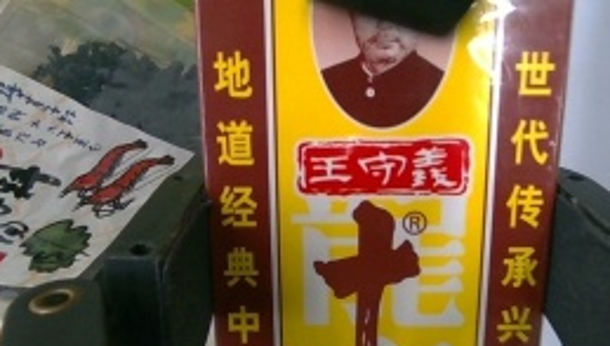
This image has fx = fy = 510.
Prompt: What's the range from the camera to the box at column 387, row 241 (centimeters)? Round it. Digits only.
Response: 8

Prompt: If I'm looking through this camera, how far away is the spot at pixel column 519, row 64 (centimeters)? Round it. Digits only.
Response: 7

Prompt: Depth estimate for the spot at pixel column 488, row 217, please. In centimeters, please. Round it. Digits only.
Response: 8

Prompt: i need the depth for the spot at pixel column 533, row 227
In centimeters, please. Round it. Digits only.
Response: 8

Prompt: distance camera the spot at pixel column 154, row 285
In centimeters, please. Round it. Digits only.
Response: 6

